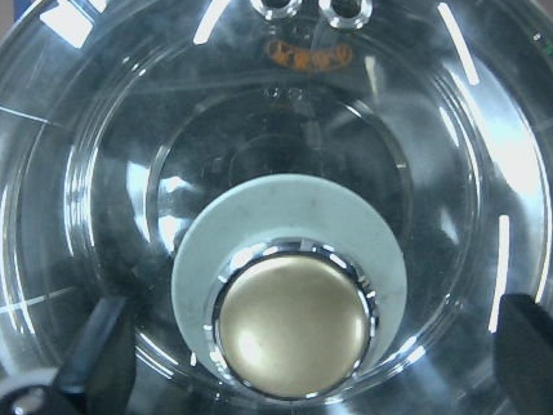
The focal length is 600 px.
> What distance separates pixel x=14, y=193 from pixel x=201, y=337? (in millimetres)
Somewhere around 93 millimetres.
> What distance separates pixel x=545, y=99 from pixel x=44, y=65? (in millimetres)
Somewhere around 171 millimetres.
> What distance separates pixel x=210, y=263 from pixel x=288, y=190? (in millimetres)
Somewhere around 29 millimetres.
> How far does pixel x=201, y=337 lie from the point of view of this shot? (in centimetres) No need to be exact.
It's 17 centimetres away.
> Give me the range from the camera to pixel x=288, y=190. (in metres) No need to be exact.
Estimated at 0.17 metres.
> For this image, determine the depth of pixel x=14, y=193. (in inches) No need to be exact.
Maybe 8 inches.
